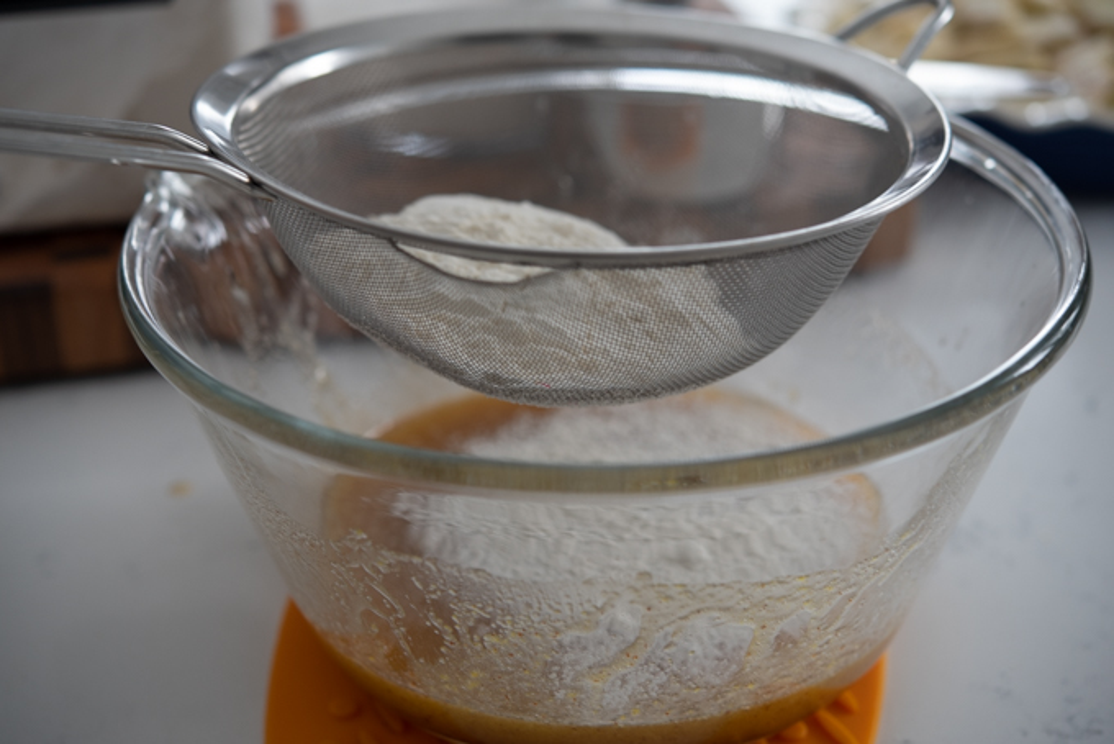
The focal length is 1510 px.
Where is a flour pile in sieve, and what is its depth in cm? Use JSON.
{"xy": [574, 320], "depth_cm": 32.5}
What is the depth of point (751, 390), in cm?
43.0
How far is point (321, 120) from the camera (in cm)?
39.5
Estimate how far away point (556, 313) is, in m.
0.324
